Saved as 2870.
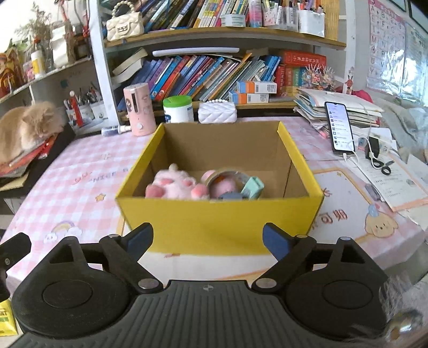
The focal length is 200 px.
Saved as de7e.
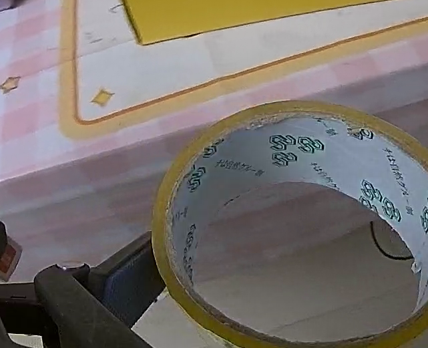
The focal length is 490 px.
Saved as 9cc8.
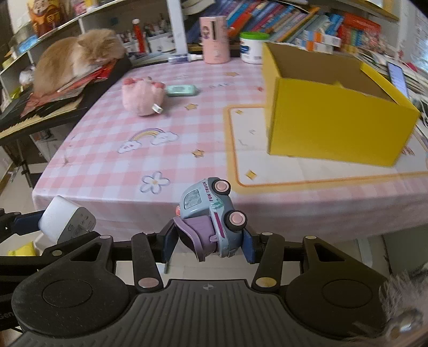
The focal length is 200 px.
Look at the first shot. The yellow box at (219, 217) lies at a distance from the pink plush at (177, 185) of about 3 inches.
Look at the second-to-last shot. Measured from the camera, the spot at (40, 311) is 3 inches away.
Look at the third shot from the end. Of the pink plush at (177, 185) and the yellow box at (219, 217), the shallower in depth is the yellow box.
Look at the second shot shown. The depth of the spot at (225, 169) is 6 inches.
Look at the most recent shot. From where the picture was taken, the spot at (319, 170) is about 10 inches away.
